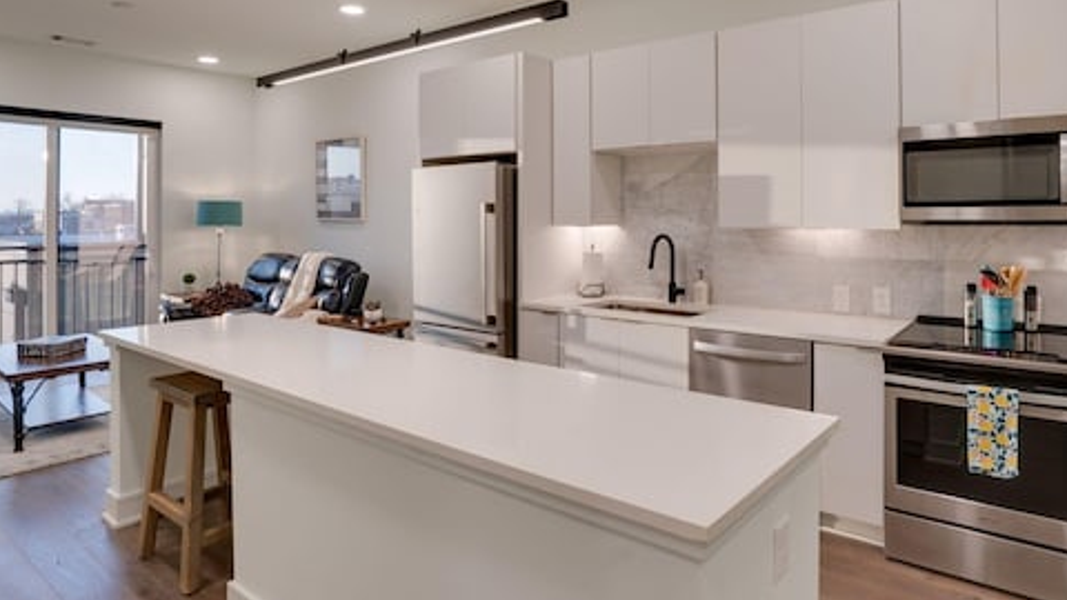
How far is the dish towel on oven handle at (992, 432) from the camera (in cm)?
251.4
